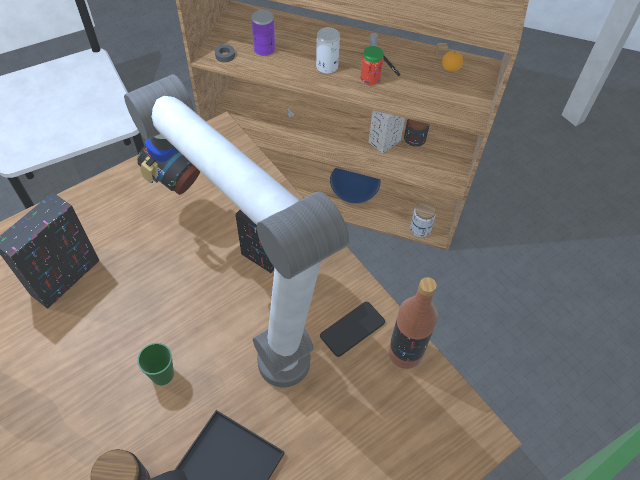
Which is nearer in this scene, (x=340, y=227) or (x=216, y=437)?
(x=340, y=227)

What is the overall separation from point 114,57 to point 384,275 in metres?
1.554

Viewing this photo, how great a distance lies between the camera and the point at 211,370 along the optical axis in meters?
1.374

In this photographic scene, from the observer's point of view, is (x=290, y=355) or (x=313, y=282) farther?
(x=290, y=355)

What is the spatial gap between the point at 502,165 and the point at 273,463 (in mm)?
1659

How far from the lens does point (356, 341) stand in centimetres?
141.0

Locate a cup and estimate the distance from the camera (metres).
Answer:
[156, 362], 1.362 metres

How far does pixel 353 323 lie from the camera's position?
1.433m

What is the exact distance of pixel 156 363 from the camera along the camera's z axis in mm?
1364

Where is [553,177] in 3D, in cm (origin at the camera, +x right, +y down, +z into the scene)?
(90.2, -24.1, 249.5)

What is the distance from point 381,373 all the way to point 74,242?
72.1 centimetres

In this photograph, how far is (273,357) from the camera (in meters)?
1.256

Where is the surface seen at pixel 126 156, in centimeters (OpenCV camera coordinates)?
(-75.0, -32.4, 250.5)

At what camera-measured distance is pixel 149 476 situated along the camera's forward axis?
1241 mm

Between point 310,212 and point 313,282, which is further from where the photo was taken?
point 313,282

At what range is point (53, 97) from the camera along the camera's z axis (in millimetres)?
2034

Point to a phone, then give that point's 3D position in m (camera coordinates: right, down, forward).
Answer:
(352, 329), at (0.072, 0.198, 1.425)

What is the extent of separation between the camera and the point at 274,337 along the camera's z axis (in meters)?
1.186

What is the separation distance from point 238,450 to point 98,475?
0.268 m
